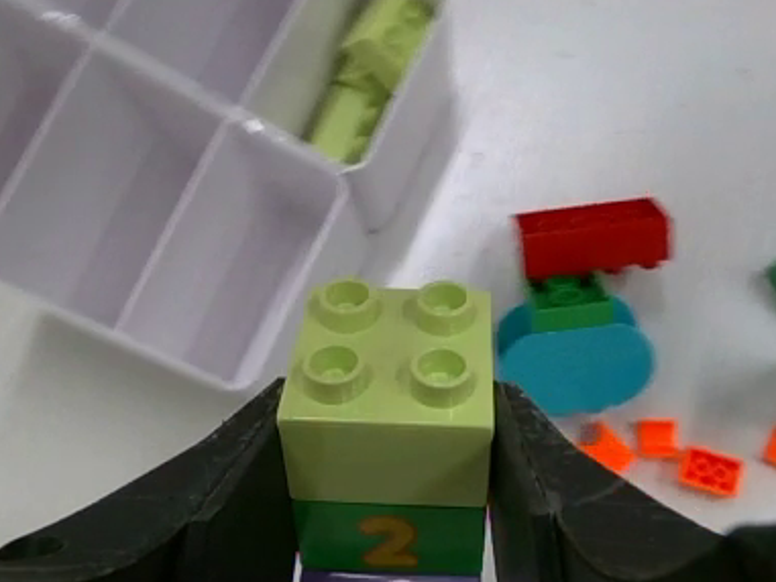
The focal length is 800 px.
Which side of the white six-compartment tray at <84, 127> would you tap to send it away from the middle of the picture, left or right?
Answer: Right
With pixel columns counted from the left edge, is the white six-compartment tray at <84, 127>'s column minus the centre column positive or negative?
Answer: Negative
